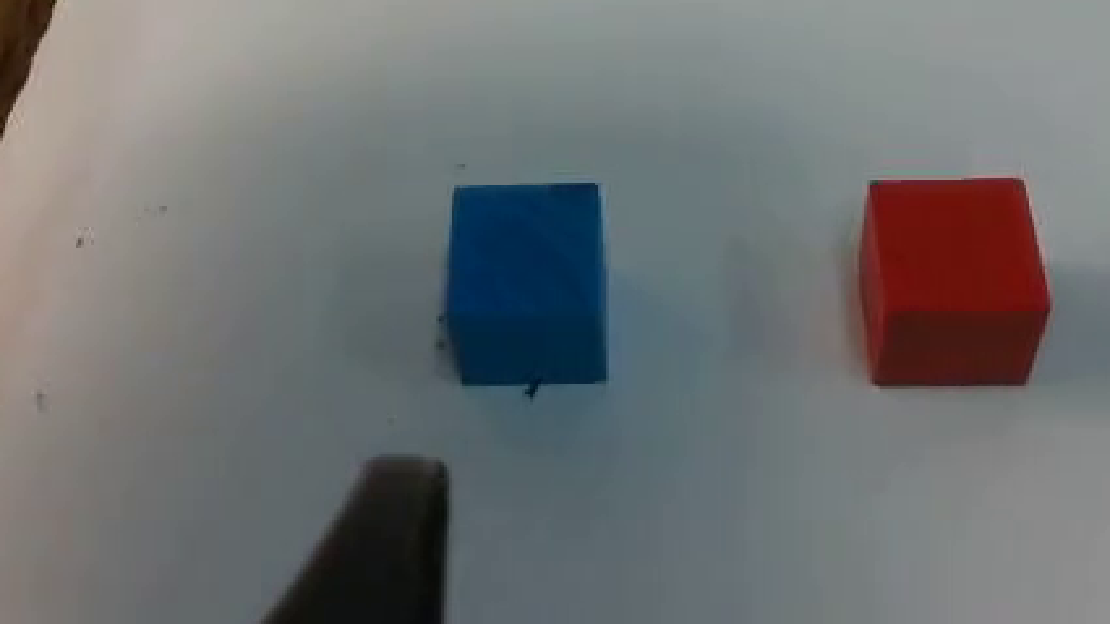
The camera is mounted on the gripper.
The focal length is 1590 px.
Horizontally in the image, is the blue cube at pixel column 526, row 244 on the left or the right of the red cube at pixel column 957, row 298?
Left

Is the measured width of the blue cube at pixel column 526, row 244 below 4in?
Yes

